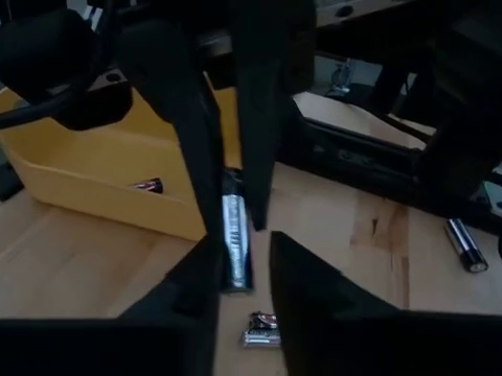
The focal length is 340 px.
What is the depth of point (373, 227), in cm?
29.9
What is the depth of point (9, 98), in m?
0.263
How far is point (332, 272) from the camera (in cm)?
7.7
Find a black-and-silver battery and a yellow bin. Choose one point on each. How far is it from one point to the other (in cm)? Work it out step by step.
Black-and-silver battery: at (471, 257), depth ~ 26.9 cm
Yellow bin: at (132, 146), depth ~ 34.7 cm
Difference across the image ~ 30.1 cm
Depth difference = 34.7 - 26.9 = 7.8 cm
Straight-line distance = sqrt(difference across the image**2 + depth difference**2) = sqrt(30.1**2 + 7.8**2) = 31.1 cm
